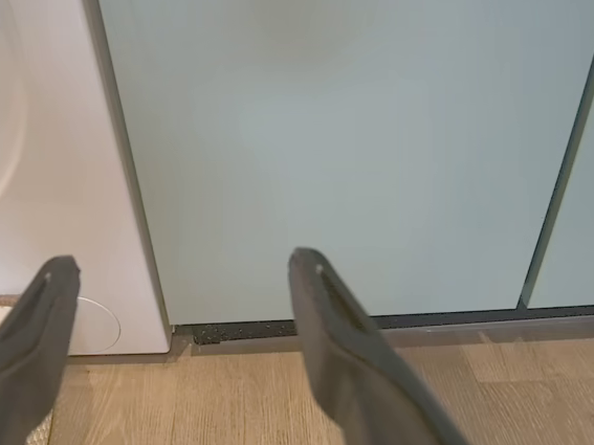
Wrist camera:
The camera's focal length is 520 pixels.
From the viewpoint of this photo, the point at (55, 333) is 3.2 in away.
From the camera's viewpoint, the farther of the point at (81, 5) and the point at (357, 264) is the point at (357, 264).
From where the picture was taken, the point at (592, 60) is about 19.1 in away.
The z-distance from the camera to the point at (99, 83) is 17.2 in.
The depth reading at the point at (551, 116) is 20.3 in.
